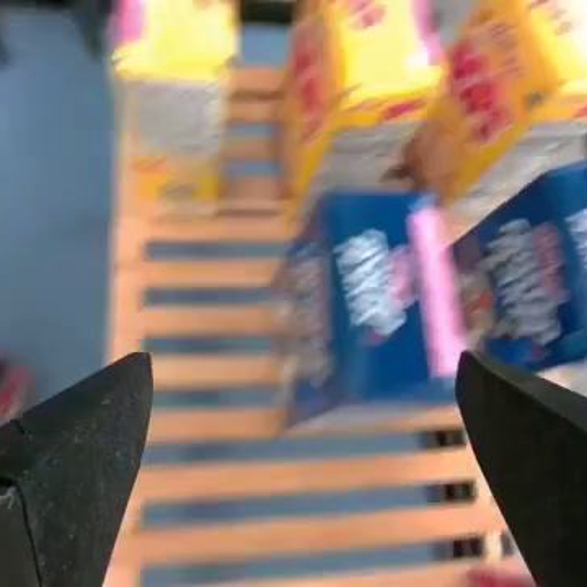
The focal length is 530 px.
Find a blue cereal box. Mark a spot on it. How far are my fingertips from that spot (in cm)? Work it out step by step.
Where the fingertips would meet: pixel (316, 379), depth ≈ 10.9 cm
Blue cereal box: pixel (569, 287), depth ≈ 18.8 cm
Forward = object depth - fingertip depth = 18.8 - 10.9 = 7.9 cm
Right of the fingertips ≈ 9.9 cm
Down from the fingertips ≈ -1.9 cm
Total distance = sqrt(forward^2 + right^2 + down^2) = sqrt(7.9^2 + 9.9^2 + (-1.9)^2) = 12.8 cm
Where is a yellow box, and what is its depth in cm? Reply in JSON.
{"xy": [362, 70], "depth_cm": 20.1}
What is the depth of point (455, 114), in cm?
28.1
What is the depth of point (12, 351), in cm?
42.4
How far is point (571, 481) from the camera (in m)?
0.073
